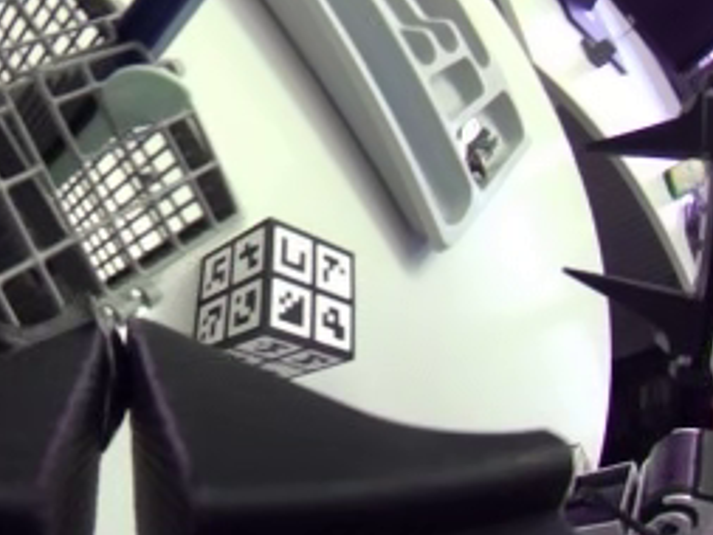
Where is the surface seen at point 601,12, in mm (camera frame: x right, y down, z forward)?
(744, -650, 1623)

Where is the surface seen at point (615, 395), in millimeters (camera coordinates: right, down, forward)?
(951, 462, 2121)

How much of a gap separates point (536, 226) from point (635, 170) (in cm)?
64.2

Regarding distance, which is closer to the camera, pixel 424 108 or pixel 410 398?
pixel 410 398

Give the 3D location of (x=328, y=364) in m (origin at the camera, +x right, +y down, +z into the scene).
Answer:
(-0.013, 0.049, 0.328)

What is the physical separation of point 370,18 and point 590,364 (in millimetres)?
456

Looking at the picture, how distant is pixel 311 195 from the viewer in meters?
0.43

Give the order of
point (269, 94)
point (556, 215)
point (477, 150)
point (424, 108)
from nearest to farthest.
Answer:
point (269, 94), point (424, 108), point (477, 150), point (556, 215)

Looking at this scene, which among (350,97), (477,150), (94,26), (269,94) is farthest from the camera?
(477,150)

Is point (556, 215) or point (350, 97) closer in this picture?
point (350, 97)

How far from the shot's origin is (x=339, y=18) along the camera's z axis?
1.700 feet

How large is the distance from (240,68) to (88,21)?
9.28 inches

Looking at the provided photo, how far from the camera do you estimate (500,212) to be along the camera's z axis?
0.64 meters

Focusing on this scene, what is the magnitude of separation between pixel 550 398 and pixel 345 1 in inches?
16.28

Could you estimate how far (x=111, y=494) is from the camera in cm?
26.6

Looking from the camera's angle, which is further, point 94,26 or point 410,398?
point 410,398

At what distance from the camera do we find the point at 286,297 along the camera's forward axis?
30.0 centimetres

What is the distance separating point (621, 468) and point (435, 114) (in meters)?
0.34

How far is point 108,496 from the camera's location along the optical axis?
0.26 meters

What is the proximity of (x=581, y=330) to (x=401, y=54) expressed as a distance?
38.9 cm

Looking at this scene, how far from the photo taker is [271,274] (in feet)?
0.98

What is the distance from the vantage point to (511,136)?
2.272 ft

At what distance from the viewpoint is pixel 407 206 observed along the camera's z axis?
49.0cm
